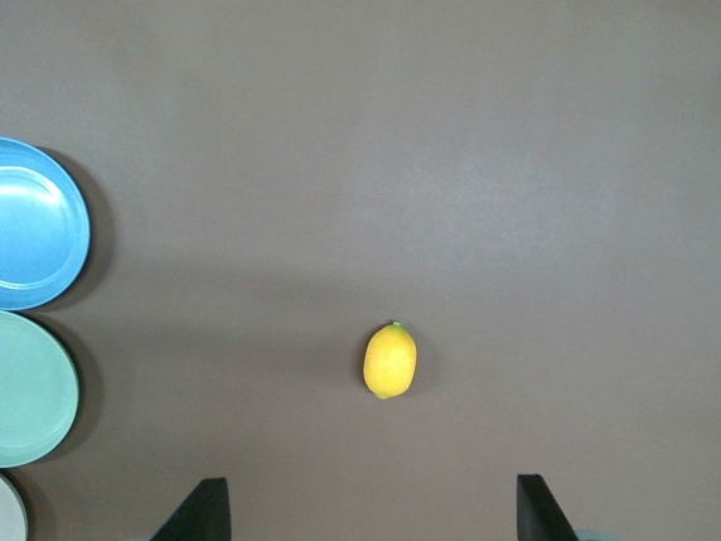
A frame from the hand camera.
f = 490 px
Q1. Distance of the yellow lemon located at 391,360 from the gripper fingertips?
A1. Roughly 39.7 cm.

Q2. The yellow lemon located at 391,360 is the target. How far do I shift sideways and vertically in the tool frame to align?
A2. 0.3 cm left / 5.0 cm down.

